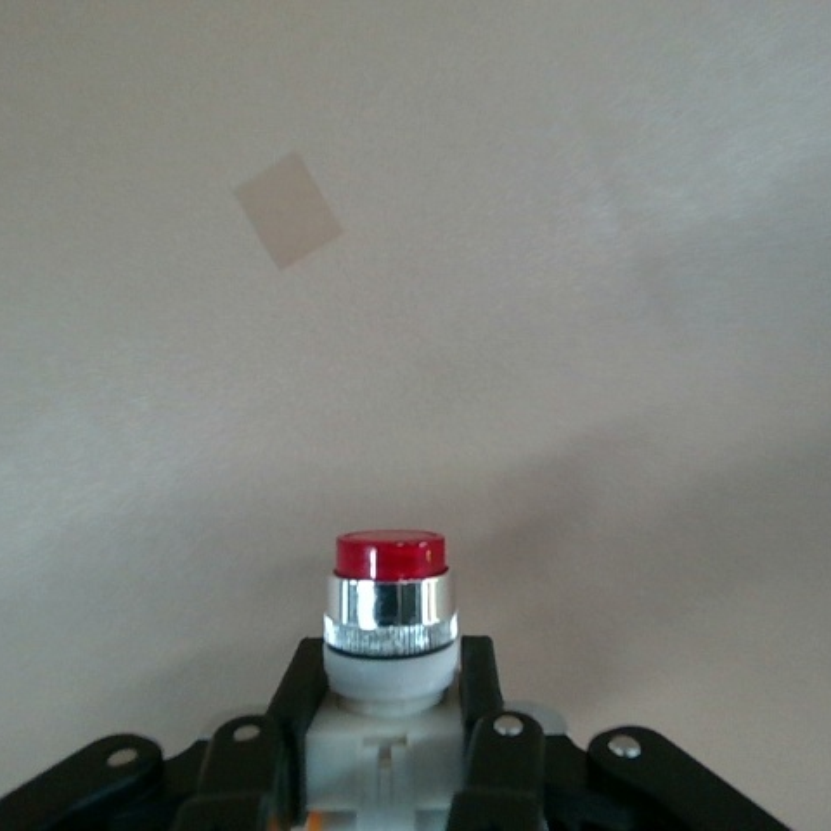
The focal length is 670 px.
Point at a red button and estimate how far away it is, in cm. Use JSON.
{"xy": [369, 554], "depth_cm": 13.6}
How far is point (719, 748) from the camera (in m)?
0.208
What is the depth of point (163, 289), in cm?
20.5
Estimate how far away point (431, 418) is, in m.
0.204
